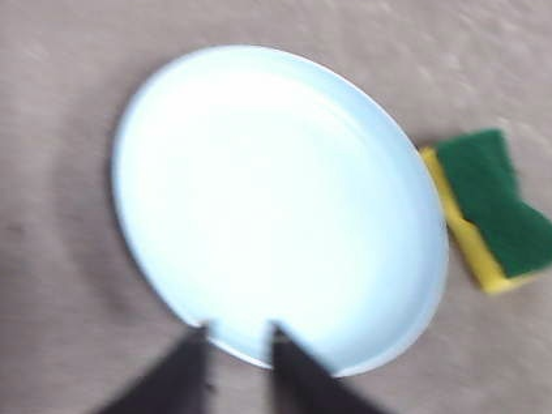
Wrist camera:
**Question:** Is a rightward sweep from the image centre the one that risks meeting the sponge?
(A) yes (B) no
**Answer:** (A)

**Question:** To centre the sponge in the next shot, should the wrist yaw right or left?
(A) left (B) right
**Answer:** (B)

